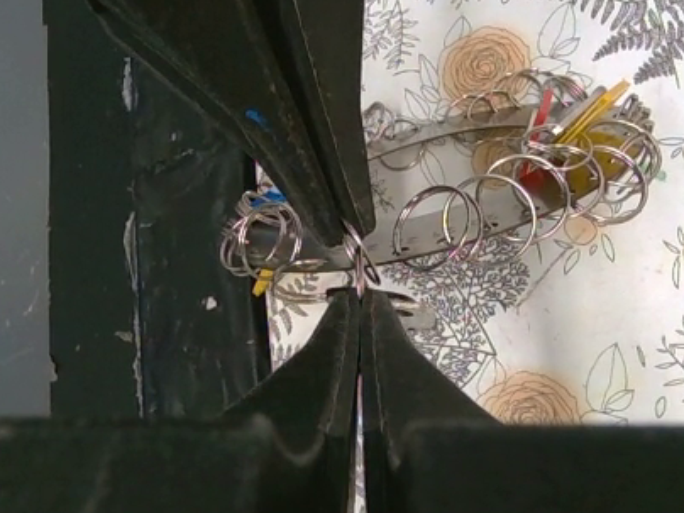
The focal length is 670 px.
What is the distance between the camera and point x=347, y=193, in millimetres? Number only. 148
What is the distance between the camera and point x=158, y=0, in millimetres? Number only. 100
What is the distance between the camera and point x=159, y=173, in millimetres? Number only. 339
